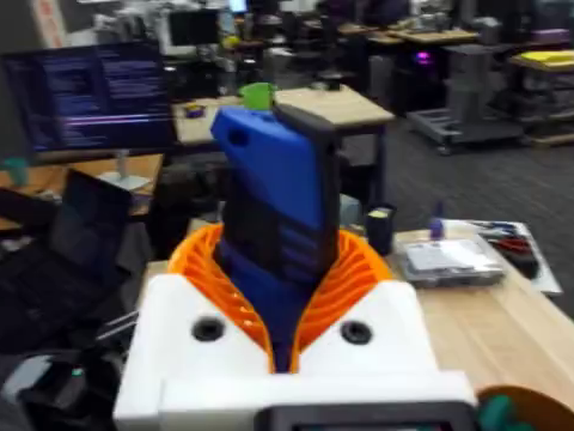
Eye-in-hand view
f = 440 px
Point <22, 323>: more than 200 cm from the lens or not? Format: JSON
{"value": false}

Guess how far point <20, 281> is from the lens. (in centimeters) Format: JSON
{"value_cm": 95.3}

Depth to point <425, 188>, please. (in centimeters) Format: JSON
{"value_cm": 311.5}

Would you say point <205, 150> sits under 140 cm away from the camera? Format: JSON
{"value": false}

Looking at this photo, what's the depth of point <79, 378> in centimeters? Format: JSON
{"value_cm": 45.4}

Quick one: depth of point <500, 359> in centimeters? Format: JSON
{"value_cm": 71.4}

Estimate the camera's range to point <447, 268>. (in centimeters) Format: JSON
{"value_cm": 88.5}

